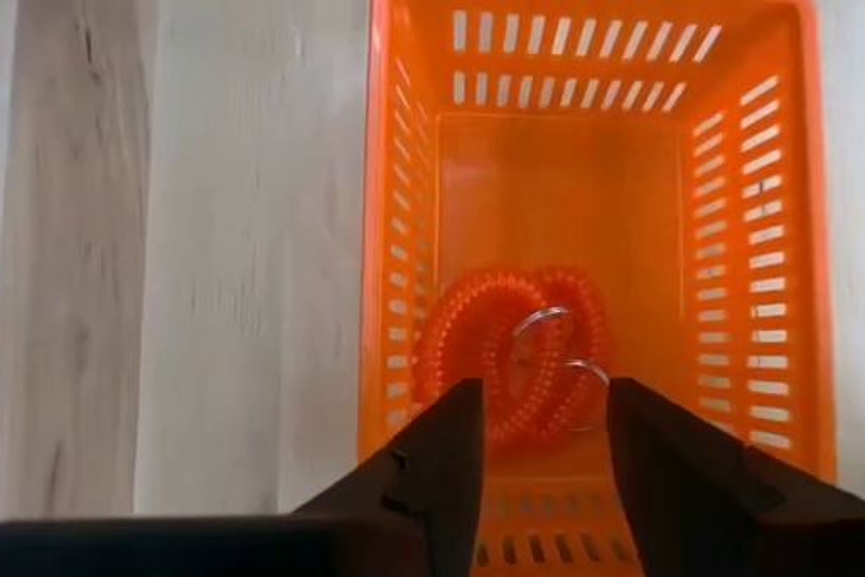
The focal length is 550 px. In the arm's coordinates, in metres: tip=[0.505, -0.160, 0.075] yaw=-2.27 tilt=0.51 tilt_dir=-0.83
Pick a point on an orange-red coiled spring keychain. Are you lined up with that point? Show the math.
Orange-red coiled spring keychain: pixel (505, 309)
Going straight down, the gripper lands at: (519, 395)
Gap right in the picture ≈ -0.006 m
Gap up in the picture ≈ 0.025 m
Picture right, in the arm's axes = (cos(yaw), sin(yaw)) = (cos(-2.27), sin(-2.27)) = (-0.644, -0.765)
Picture up, in the arm's axes = (-sin(yaw), cos(yaw)) = (0.765, -0.644)
Move = gap right × picture right + gap up × picture up = -0.006 × (-0.644, -0.765) + 0.025 × (0.765, -0.644) = (0.023, -0.012) m
Goal = tip + move = (0.505, -0.160) + (0.023, -0.012) = (0.528, -0.172) m
Length of the move = √(0.023² + (-0.012)²) = 0.026 m
Lined up (within 0.02 m)? 0.026 ≥ 0.02, so no
